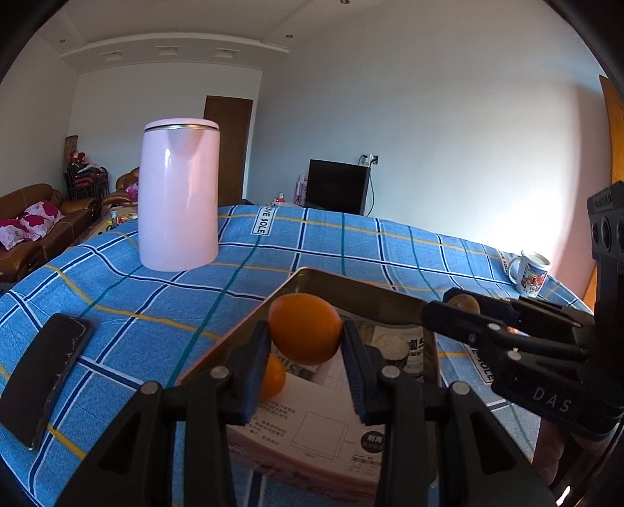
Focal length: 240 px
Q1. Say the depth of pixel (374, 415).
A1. ~6.5cm.

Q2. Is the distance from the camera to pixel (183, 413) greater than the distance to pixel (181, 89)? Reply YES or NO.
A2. NO.

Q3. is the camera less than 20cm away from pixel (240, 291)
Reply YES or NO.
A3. NO.

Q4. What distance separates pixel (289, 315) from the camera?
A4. ~10.8cm.

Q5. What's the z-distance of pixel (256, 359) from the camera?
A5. ~8.8cm.

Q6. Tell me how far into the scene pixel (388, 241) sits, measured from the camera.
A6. ~46.4cm.

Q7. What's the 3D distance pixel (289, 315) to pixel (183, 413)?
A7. ~6.4cm.

